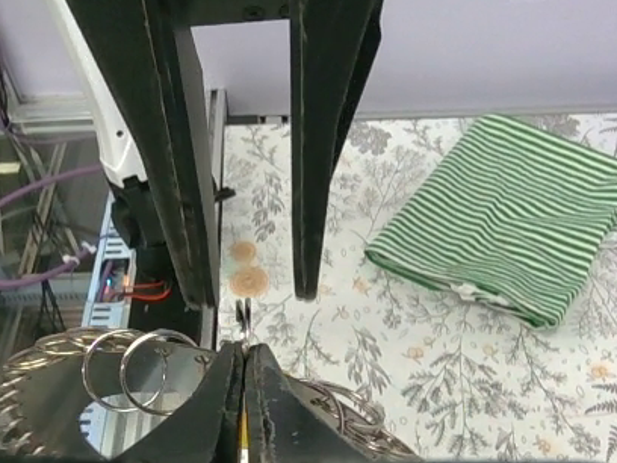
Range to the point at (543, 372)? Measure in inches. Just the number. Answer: 21.3
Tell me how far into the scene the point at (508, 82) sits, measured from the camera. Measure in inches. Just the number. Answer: 32.9
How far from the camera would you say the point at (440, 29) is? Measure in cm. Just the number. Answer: 77.0
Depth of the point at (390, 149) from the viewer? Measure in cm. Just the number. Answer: 74.0
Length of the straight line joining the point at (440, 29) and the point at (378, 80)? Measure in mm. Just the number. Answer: 98
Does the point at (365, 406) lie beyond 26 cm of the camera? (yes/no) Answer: yes
